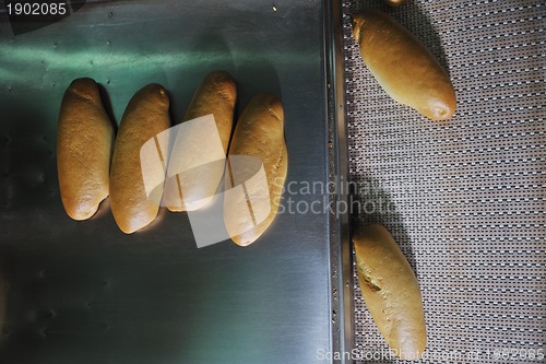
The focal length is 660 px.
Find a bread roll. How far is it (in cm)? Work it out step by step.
Pixel: (273, 160)
Edges: (244, 245), (266, 94)
Size in pixels = √((266 - 244)² + (245 - 94)²) = 153 px
True size ≈ 16.5 cm
Depth = focal length × true size / size in pixels = 660 × 16.5 / 153 = 71.2 cm
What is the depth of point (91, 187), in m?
0.762
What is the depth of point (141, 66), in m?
0.790
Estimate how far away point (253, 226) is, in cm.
71.8
